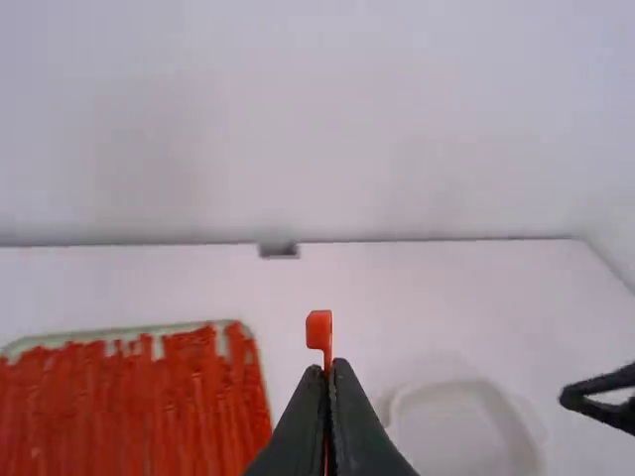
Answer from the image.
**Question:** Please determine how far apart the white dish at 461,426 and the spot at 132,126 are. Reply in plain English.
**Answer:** The 3D distance between the white dish at 461,426 and the spot at 132,126 comes to 21.3 inches.

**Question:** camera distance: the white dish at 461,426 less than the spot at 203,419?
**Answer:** No.

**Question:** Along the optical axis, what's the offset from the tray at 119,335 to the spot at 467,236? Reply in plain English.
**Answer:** Subtracting the depth of the tray at 119,335 from that of the spot at 467,236 gives 15.2 inches.

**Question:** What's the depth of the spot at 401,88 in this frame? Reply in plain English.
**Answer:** The distance between the lens and the spot at 401,88 is 19.4 inches.

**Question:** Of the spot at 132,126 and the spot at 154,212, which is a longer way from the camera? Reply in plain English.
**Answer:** When the spot at 132,126 and the spot at 154,212 are compared by camera distance, the farther is the spot at 154,212.

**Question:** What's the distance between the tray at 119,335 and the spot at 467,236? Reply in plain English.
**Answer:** The distance separating the tray at 119,335 and the spot at 467,236 is roughly 26.2 inches.

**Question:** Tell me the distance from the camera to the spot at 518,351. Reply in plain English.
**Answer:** The z-distance from the camera to the spot at 518,351 is 24.7 inches.

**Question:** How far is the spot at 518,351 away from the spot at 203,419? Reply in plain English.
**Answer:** The distance from the spot at 518,351 to the spot at 203,419 is 19.6 inches.

